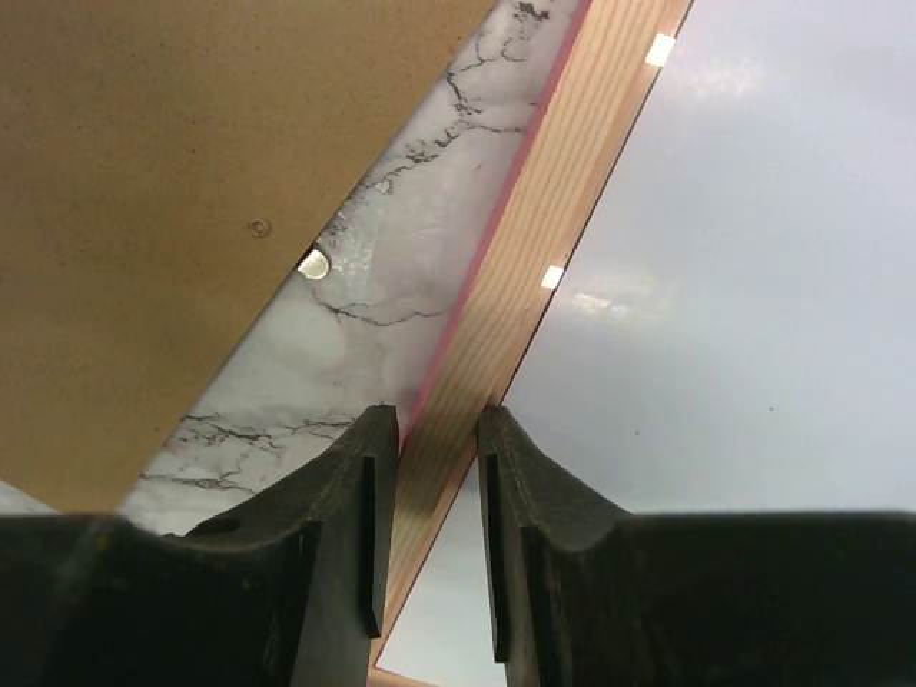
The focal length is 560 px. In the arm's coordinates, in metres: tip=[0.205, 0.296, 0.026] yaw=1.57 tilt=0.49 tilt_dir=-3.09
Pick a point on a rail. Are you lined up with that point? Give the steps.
Rail: at (440, 415)
Spot straight below the gripper: (438, 420)
Error right in the picture: about 0.001 m
Error up in the picture: about 0.004 m
Picture right, in the arm's axes = (cos(yaw), sin(yaw)) = (cos(1.57), sin(1.57)) = (0.001, 1.000)
Picture up, in the arm's axes = (-sin(yaw), cos(yaw)) = (-1.000, 0.001)
Move = error right * picture right + error up * picture up = 0.001 * (0.001, 1.000) + 0.004 * (-1.000, 0.001) = (-0.004, 0.001) m
Target = tip + move = (0.205, 0.296) + (-0.004, 0.001) = (0.201, 0.297) m
Length of the move = sqrt((-0.004)^2 + 0.001^2) = 0.004 m
Lined up (within 0.02 m)? 0.004 < 0.02, so yes
